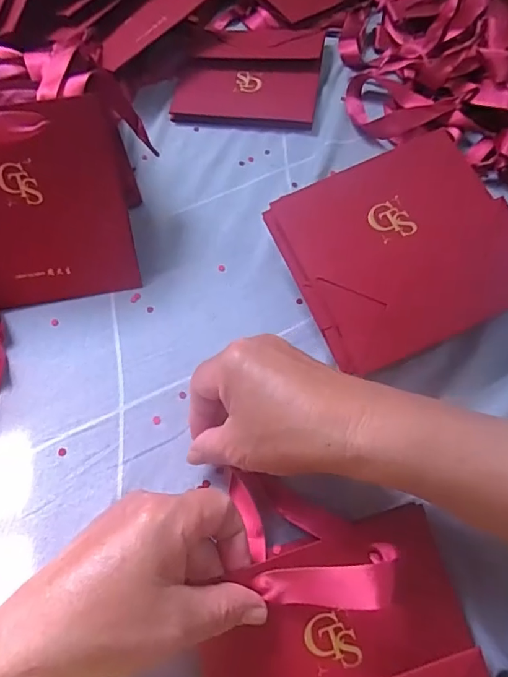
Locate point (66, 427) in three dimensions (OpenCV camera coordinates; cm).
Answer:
(-13.0, 6.2, 33.0)

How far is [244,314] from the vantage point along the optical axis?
0.368 meters

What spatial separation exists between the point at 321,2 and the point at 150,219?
34.3cm

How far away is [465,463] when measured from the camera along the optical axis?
209 mm

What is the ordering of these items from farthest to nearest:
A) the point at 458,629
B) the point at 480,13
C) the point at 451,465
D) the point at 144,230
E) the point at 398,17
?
the point at 398,17, the point at 480,13, the point at 144,230, the point at 458,629, the point at 451,465

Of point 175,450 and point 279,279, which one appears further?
point 279,279

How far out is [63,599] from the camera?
0.196 metres

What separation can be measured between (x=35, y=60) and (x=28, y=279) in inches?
6.52

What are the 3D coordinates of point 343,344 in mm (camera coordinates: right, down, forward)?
(58, 4, 307)

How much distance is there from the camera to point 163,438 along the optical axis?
0.324m

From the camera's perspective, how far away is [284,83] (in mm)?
476

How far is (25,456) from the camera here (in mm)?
321

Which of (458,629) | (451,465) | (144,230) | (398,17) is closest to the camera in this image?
(451,465)

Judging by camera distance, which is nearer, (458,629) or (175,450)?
(458,629)

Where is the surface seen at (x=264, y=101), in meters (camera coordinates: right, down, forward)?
(0.011, -0.235, 0.471)

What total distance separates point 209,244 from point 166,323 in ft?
0.266

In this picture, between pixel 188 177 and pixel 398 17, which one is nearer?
pixel 188 177

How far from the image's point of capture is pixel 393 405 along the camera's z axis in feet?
0.742

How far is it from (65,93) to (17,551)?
0.306 metres

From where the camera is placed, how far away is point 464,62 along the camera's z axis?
440mm

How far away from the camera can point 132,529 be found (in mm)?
214

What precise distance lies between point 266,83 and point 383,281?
28.5 centimetres

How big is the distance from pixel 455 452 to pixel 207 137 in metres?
0.376
